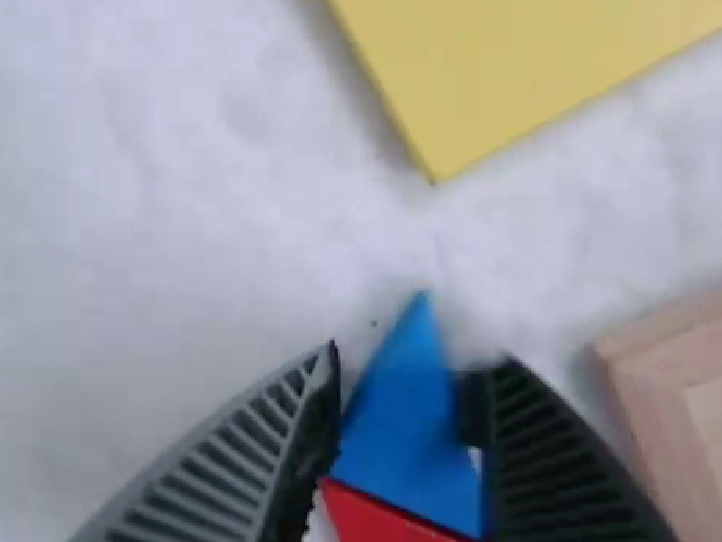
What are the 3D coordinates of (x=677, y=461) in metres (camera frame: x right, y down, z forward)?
(0.055, 0.033, 0.123)

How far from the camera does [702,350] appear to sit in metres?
0.117

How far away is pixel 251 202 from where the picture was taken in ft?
0.369

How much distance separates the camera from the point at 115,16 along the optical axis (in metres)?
0.104

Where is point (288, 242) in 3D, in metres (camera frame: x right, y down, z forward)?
(-0.012, -0.005, 0.114)

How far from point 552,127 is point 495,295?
0.028 m

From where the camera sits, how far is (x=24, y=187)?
0.113 metres

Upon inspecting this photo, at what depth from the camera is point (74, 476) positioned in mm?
129

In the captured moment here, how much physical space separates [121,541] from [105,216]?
0.167ft

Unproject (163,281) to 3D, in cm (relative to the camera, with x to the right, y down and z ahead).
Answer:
(-3.2, 0.2, 11.7)

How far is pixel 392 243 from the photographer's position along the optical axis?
0.114 metres

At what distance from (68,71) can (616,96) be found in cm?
8.3

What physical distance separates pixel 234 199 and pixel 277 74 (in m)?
0.021

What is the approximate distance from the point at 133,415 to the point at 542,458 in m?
0.070

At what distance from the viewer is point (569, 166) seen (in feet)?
0.357

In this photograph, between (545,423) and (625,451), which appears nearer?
(545,423)

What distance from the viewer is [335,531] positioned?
0.423 feet

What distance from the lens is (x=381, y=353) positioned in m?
0.118

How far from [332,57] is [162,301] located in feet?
0.159
